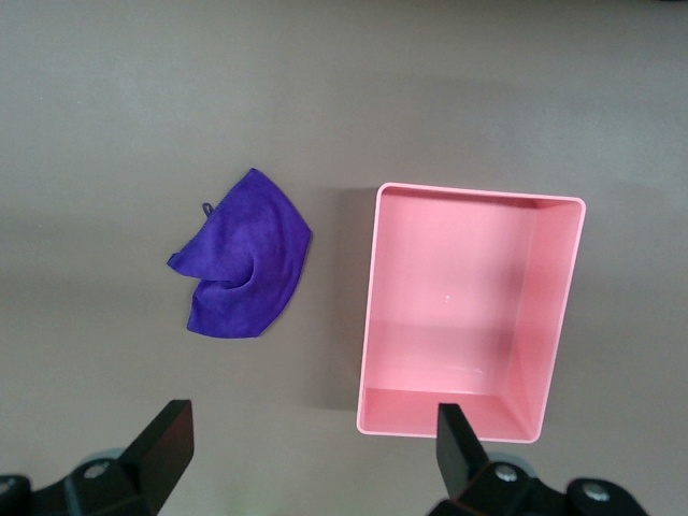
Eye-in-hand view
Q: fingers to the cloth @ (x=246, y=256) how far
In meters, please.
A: 0.423 m.
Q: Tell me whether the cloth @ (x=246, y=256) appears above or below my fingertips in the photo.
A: Above.
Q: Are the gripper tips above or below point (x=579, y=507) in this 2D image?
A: Above.
